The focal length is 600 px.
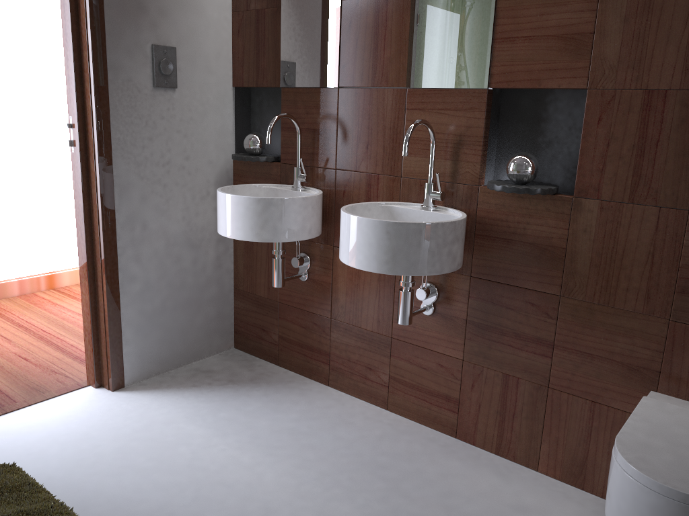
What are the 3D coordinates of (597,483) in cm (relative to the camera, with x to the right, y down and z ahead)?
(82, 73, 192)

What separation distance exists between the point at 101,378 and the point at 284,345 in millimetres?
798

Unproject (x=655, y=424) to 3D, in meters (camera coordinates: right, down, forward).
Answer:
(0.79, 0.42, 1.52)

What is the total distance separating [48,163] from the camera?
3.69 metres

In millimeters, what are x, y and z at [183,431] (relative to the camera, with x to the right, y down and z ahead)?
(-600, 648, 2222)

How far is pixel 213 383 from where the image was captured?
2.62m

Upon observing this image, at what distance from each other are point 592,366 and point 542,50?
991 mm

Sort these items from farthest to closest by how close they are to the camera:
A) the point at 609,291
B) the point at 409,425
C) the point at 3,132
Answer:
1. the point at 3,132
2. the point at 409,425
3. the point at 609,291

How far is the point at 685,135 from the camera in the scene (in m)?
1.61

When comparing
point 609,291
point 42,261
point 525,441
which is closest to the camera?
point 609,291

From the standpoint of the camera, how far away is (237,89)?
273cm

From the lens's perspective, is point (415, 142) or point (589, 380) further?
point (415, 142)

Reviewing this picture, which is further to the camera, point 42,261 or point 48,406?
point 42,261

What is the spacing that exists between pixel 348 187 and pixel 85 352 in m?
1.33

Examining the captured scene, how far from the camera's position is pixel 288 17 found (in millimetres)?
2424

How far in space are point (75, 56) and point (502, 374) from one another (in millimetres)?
1938

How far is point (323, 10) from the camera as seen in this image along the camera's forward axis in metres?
2.31

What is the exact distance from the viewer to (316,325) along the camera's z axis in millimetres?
2613

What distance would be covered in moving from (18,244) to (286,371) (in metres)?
2.02

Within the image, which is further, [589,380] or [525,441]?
[525,441]

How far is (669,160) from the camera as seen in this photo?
1644mm

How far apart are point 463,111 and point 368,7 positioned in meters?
0.56

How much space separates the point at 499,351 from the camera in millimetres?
2069
